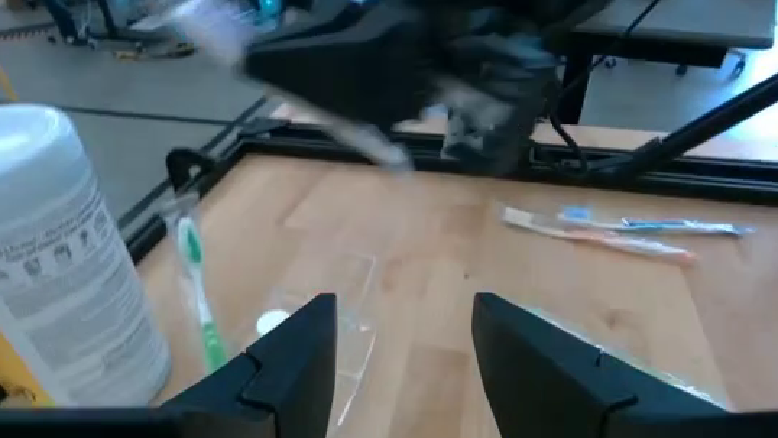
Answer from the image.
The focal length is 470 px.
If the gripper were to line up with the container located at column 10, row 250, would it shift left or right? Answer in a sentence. The answer is left.
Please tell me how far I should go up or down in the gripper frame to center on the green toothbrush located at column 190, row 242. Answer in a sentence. It's 4.8cm down in the gripper's frame.
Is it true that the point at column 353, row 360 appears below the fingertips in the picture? Yes.
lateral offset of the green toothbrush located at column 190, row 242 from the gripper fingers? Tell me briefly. 11.1cm to the left, roughly.
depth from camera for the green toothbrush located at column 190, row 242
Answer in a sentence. I'd say 27.8cm.
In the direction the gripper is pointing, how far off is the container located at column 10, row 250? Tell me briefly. Approximately 12.7cm.
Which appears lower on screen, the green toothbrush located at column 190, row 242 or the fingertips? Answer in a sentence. The fingertips are lower in the photo.
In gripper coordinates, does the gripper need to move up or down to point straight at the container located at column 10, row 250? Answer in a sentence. It's down.
